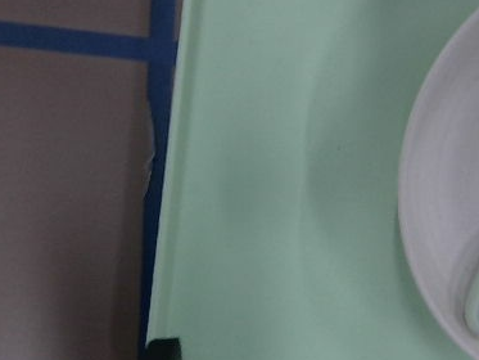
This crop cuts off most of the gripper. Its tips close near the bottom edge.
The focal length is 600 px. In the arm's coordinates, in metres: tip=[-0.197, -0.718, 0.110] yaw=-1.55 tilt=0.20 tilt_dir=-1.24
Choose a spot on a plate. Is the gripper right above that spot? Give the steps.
Plate: pixel (450, 199)
Going straight down, the gripper lands at: (290, 264)
Gap right in the picture ~ 0.071 m
Gap up in the picture ~ 0.027 m
Picture right, in the arm's axes = (cos(yaw), sin(yaw)) = (cos(-1.55), sin(-1.55)) = (0.021, -1.000)
Picture up, in the arm's axes = (-sin(yaw), cos(yaw)) = (1.000, 0.021)
Move = gap right * picture right + gap up * picture up = 0.071 * (0.021, -1.000) + 0.027 * (1.000, 0.021) = (0.028, -0.070) m
Goal = tip + move = (-0.197, -0.718) + (0.028, -0.070) = (-0.169, -0.788) m
Distance to move = sqrt(0.028**2 + (-0.070)**2) = 0.075 m
Lined up (within 0.02 m)? 0.075 >= 0.02, so no
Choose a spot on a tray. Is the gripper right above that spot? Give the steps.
Tray: pixel (271, 161)
Going straight down, the gripper lands at: (290, 264)
Gap right in the picture ~ -0.007 m
Gap up in the picture ~ 0.045 m
Picture right, in the arm's axes = (cos(yaw), sin(yaw)) = (cos(-1.55), sin(-1.55)) = (0.021, -1.000)
Picture up, in the arm's axes = (-sin(yaw), cos(yaw)) = (1.000, 0.021)
Move = gap right * picture right + gap up * picture up = -0.007 * (0.021, -1.000) + 0.045 * (1.000, 0.021) = (0.045, 0.008) m
Goal = tip + move = (-0.197, -0.718) + (0.045, 0.008) = (-0.152, -0.710) m
Distance to move = sqrt(0.045**2 + 0.008**2) = 0.046 m
Lined up (within 0.02 m)? 0.046 >= 0.02, so no
